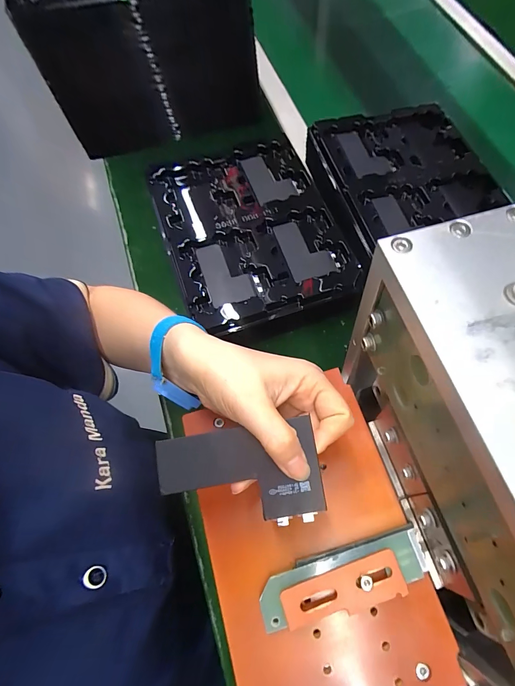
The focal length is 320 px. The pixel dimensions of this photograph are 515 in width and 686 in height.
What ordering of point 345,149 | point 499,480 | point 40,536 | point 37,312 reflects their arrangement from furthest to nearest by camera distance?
1. point 345,149
2. point 37,312
3. point 40,536
4. point 499,480

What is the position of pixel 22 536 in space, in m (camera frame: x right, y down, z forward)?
(-0.117, 0.101, 0.166)

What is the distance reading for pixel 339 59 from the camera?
33.72 inches

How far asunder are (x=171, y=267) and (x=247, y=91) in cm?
36.5

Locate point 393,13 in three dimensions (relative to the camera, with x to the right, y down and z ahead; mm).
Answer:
(316, -706, 828)

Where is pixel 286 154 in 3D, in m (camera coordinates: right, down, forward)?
(0.051, -0.259, 0.525)

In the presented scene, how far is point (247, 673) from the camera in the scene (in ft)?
0.550

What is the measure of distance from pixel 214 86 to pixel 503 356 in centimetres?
74.2

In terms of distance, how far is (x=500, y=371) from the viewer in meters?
0.115

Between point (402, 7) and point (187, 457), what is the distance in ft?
3.468

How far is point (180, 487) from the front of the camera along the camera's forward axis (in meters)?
0.190

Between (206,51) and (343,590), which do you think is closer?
(343,590)

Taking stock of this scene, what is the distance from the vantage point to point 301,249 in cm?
43.7

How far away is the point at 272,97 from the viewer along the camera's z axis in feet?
2.483

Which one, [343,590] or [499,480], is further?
[343,590]

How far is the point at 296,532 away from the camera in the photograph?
0.687 feet

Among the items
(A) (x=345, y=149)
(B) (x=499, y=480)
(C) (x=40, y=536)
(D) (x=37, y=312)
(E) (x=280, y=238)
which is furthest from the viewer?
(A) (x=345, y=149)

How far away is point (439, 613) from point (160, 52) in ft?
2.892

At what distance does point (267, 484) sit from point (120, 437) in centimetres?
11.8

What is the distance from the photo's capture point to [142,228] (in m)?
0.555

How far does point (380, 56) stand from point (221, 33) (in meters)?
0.364

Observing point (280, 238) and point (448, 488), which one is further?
point (280, 238)

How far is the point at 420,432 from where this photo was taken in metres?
0.157
